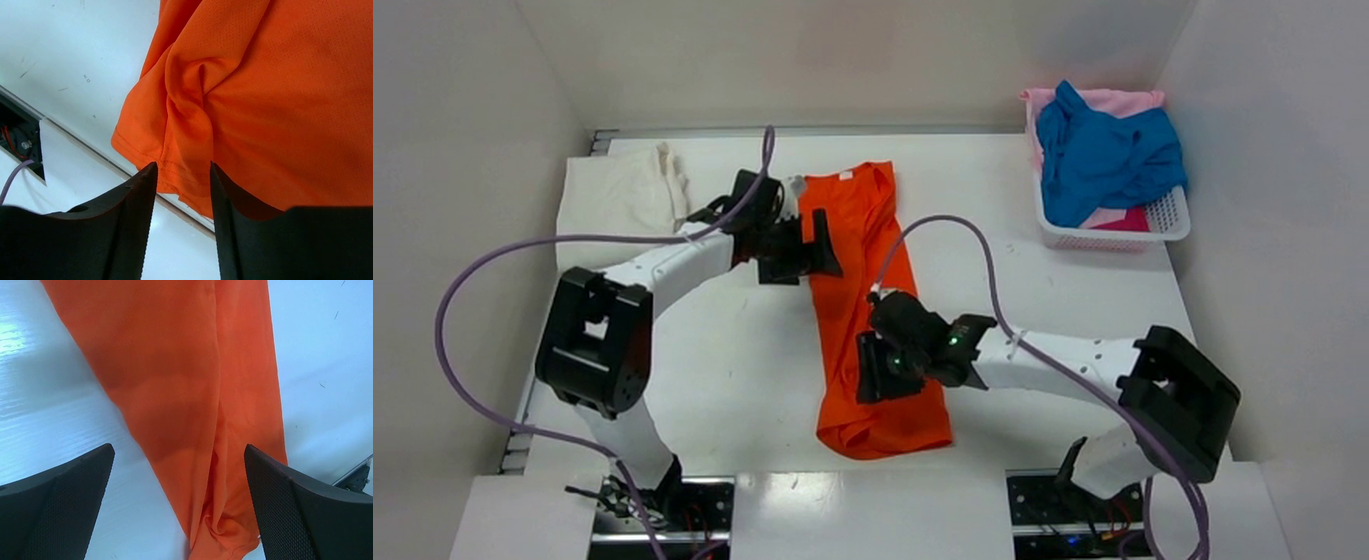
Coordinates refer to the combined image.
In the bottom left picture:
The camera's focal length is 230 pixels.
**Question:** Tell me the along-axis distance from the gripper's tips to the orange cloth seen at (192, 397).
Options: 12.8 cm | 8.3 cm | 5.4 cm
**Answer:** 8.3 cm

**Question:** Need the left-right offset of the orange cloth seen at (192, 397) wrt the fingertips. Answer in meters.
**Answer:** 0.011 m to the right.

